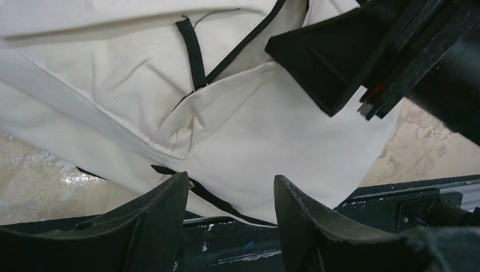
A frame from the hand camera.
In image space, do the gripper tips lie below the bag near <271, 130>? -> yes
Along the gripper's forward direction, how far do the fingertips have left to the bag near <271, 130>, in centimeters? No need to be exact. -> 8
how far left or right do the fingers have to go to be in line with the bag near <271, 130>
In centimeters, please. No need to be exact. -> 4 right
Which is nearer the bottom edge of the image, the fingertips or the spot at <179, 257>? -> the spot at <179, 257>
